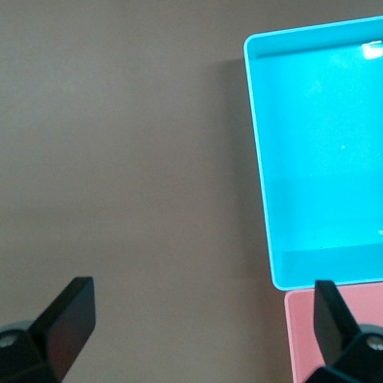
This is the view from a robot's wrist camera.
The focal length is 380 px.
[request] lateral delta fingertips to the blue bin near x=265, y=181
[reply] Right by 58 millimeters.
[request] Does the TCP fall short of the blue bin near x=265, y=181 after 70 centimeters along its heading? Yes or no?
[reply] No.
